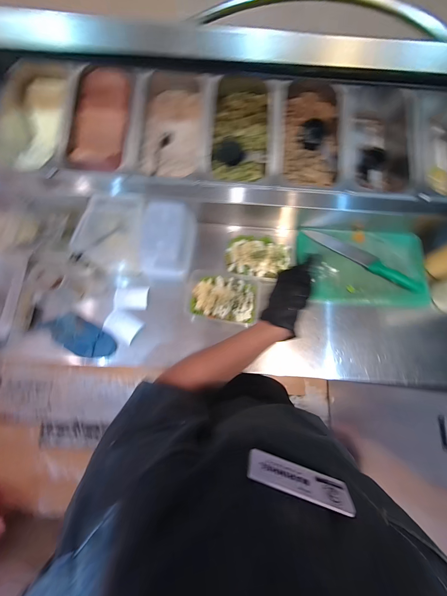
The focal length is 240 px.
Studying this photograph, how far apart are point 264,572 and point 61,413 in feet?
4.589

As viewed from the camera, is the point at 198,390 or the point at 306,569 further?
the point at 198,390

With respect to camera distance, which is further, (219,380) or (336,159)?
(336,159)

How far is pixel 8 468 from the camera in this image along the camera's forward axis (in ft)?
3.729

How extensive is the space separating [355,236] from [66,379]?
1.398 m

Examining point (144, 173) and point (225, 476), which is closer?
point (225, 476)

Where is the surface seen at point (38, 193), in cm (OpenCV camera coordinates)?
(-49.8, -28.1, 65.3)

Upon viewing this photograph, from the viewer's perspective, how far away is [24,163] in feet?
2.067

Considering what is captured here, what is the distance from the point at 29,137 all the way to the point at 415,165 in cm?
99.6

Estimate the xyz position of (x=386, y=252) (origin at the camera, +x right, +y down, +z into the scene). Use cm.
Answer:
(42.1, -11.8, 62.8)

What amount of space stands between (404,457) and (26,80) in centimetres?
144.3

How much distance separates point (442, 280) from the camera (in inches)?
23.46

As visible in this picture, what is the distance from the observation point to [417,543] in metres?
0.203

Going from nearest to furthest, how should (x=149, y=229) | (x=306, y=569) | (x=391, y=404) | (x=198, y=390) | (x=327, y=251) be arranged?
(x=306, y=569)
(x=198, y=390)
(x=149, y=229)
(x=327, y=251)
(x=391, y=404)

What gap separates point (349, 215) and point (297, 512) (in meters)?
0.640

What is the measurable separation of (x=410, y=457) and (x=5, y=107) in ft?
4.709

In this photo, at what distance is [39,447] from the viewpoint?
1.184 meters

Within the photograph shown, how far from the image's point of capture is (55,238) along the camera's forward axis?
555mm

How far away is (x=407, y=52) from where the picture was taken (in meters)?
0.557

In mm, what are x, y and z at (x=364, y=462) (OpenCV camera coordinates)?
(505, 589, 871)

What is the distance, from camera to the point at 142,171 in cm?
58.6

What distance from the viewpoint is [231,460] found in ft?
0.592

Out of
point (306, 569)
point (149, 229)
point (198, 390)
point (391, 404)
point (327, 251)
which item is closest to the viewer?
point (306, 569)
